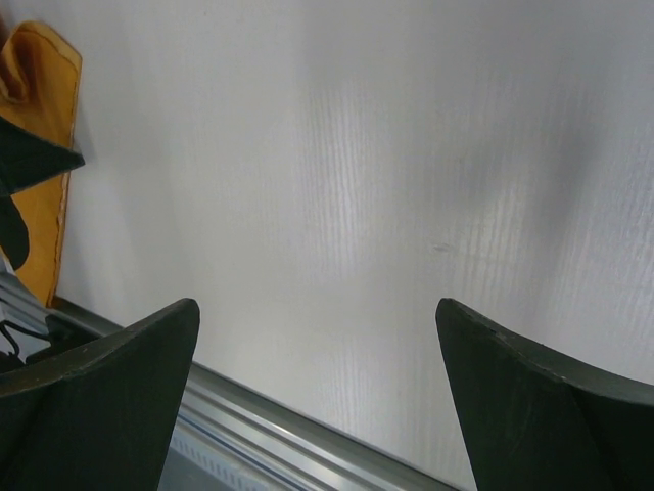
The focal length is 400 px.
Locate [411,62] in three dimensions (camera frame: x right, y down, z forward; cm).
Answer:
(4.4, -9.6, 20.5)

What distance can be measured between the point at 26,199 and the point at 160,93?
0.325 meters

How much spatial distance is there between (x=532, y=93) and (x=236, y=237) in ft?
0.732

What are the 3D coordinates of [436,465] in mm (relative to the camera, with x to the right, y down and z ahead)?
(78, 153, 281)

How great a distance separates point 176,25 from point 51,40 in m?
0.182

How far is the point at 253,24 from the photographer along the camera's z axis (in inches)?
9.79

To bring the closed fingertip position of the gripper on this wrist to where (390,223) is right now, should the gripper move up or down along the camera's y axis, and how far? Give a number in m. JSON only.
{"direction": "up", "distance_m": 0.035}

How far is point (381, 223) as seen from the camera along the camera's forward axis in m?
0.244

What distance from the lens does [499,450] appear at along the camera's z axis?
9.9cm

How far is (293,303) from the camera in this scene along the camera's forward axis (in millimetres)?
306

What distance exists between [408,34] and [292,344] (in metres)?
0.231

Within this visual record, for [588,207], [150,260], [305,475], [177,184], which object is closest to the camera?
[588,207]

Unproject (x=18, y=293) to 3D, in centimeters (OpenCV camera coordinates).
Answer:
(-51.3, 7.3, 65.9)

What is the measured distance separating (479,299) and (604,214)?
7.4 centimetres

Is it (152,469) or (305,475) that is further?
(305,475)

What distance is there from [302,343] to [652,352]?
216mm

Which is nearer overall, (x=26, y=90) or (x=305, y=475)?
(x=305, y=475)

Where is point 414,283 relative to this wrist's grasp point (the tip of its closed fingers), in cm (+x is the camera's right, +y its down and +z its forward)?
(5.7, 0.1, 9.6)

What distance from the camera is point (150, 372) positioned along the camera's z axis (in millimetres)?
107

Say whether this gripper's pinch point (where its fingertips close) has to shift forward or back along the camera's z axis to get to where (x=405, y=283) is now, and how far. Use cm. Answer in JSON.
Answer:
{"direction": "forward", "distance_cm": 9.9}

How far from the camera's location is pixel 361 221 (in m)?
0.252

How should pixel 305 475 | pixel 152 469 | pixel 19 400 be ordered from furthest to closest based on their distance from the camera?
1. pixel 305 475
2. pixel 152 469
3. pixel 19 400

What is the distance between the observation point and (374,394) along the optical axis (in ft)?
0.954

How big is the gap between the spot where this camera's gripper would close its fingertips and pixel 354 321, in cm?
13.7

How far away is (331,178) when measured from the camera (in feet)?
0.832

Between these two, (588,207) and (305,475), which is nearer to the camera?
(588,207)

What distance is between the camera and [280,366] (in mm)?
339
